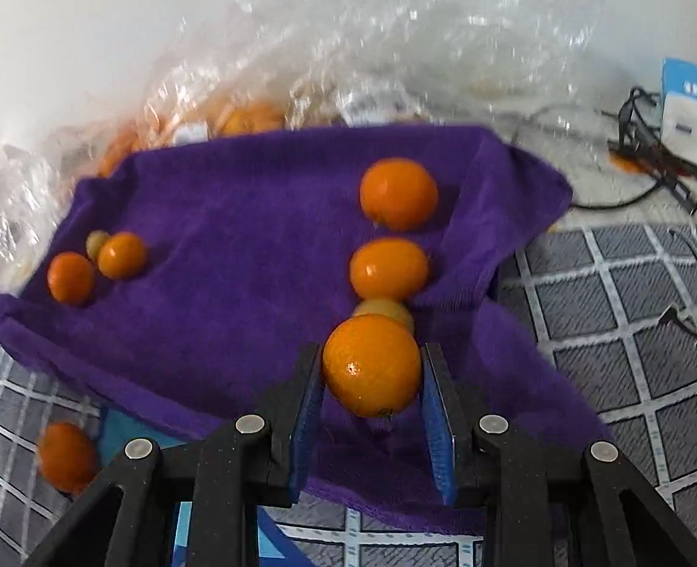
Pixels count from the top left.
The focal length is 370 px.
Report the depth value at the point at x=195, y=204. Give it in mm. 277 millimeters
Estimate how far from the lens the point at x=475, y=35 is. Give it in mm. 239 millimeters
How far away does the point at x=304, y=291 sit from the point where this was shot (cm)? 19.5 centimeters
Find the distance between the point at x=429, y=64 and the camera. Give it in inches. 10.1 inches
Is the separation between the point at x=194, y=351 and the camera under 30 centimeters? Yes
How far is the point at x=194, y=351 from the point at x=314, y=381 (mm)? 114 millimeters
